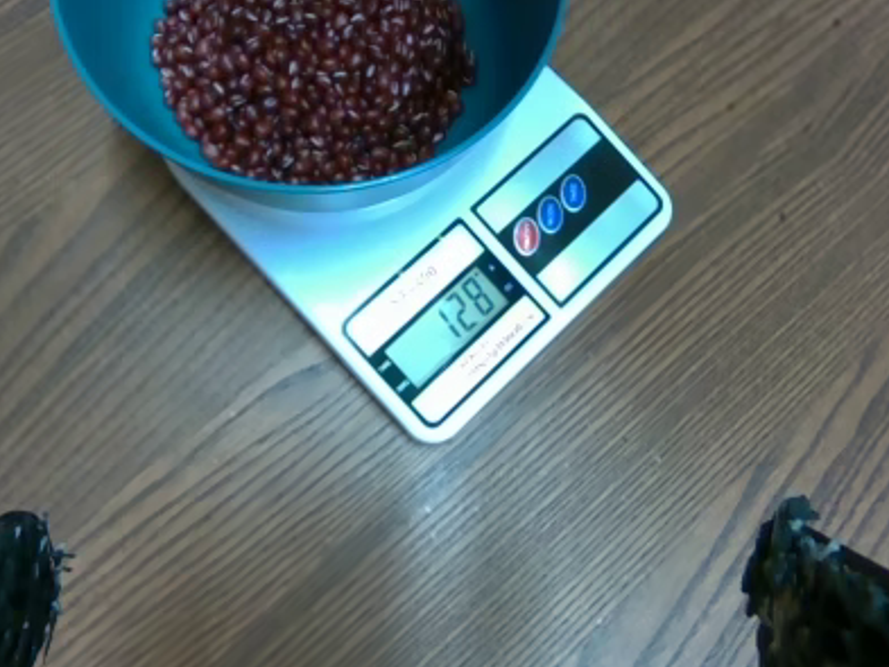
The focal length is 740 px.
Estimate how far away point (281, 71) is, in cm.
27.4
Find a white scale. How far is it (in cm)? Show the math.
Position in the image: (439, 281)
Edge pixels: (302, 311), (557, 77)
Span in pixels = √((557 - 302)² + (311 - 77)²) = 346 px
Actual span ≈ 14.9 cm
Depth = focal length · actual span / span in pixels = 740 · 14.9 / 346 = 31.9 cm
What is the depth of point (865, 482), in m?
0.309
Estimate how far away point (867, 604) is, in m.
0.075
